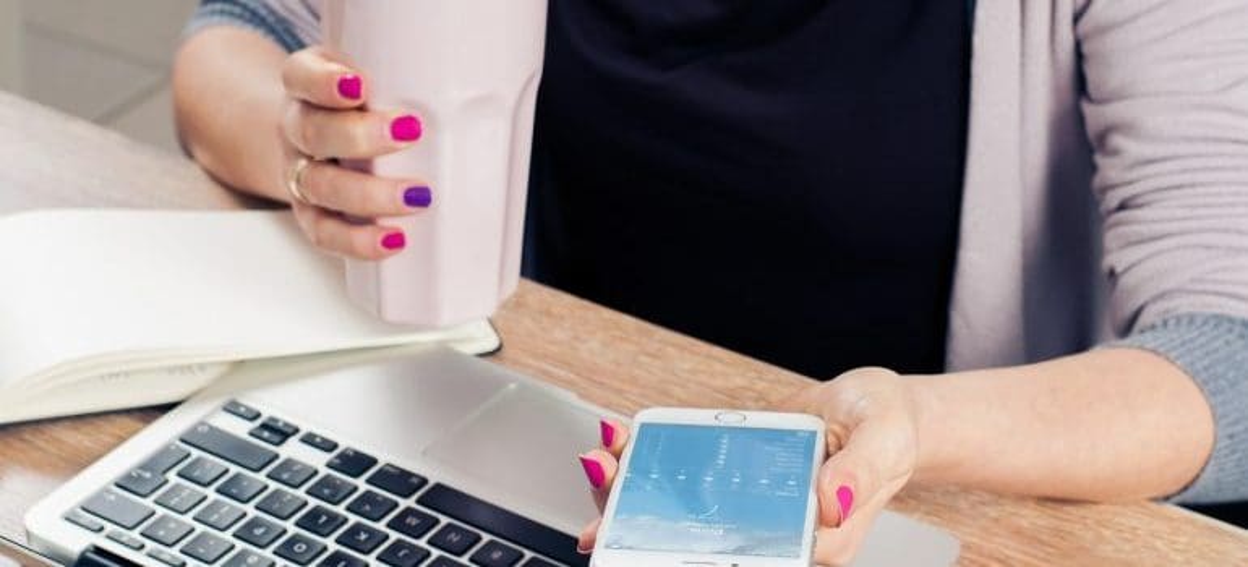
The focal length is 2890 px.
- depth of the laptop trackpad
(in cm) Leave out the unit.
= 109.7
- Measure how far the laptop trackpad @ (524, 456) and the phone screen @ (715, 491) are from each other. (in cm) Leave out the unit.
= 12.9
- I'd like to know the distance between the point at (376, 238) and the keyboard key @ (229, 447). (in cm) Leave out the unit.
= 9.7
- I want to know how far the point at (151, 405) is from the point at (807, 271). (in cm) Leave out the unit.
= 40.0
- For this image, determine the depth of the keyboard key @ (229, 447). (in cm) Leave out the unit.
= 108.8
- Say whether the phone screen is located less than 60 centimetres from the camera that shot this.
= nope
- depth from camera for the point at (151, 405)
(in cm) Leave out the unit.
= 113.3
